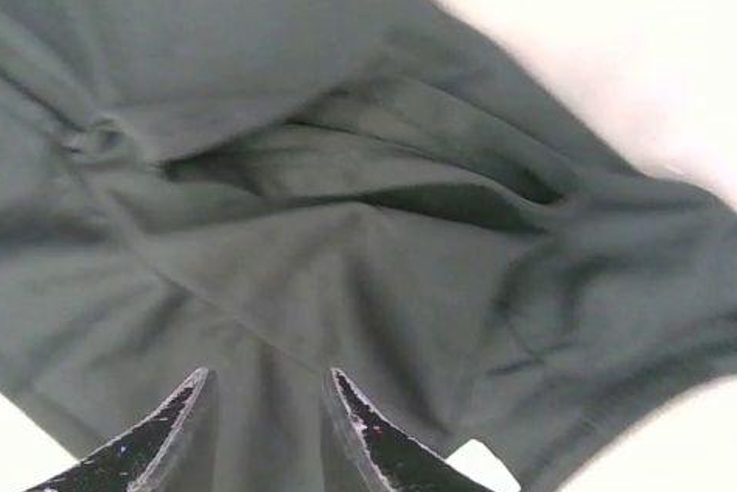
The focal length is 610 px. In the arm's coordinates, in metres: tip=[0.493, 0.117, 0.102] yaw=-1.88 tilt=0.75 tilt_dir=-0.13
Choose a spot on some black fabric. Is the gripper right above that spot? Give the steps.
Black fabric: at (125, 156)
Going straight down, the gripper lands at: (304, 326)
Offset right in the image ≈ -0.068 m
Offset up in the image ≈ 0.062 m
Image right, in the arm's axes = (cos(yaw), sin(yaw)) = (cos(-1.88), sin(-1.88)) = (-0.304, -0.953)
Image up, in the arm's axes = (-sin(yaw), cos(yaw)) = (0.953, -0.304)
Move = offset right × image right + offset up × image up = -0.068 × (-0.304, -0.953) + 0.062 × (0.953, -0.304) = (0.080, 0.046) m
Goal = tip + move = (0.493, 0.117) + (0.080, 0.046) = (0.573, 0.163) m
Distance to move = √(0.080² + 0.046²) = 0.092 m
Lined up (within 0.02 m)? 0.092 ≥ 0.02, so no
